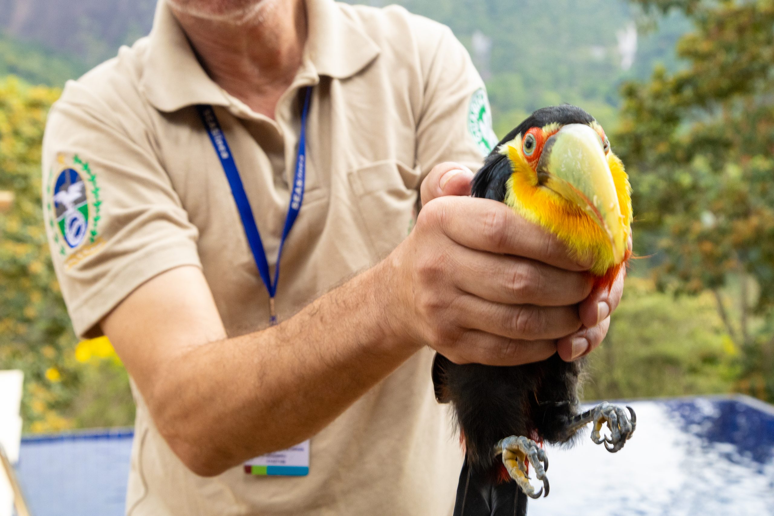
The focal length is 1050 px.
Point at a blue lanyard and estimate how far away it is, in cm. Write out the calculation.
Pixel: (243, 196)
Endpoints: (210, 108), (275, 323)
Size in the image = √((275 - 210)² + (323 - 108)²) = 225 px
True size ≈ 21.7 cm
Depth = focal length · true size / size in the image = 1050 · 21.7 / 225 = 101.3 cm
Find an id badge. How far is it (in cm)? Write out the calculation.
Pixel: (282, 462)
Endpoints: (245, 469), (308, 457)
Size in the image = √((308 - 245)² + (469 - 457)²) = 64 px
True size ≈ 6.1 cm
Depth = focal length · true size / size in the image = 1050 · 6.1 / 64 = 100.1 cm
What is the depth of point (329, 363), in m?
0.831
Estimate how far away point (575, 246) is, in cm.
70.0
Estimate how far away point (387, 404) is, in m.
1.000
